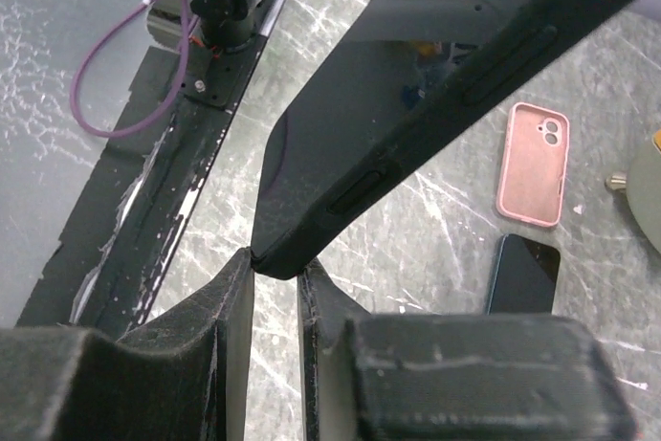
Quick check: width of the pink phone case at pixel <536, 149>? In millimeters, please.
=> 82
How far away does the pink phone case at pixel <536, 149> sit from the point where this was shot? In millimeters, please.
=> 517
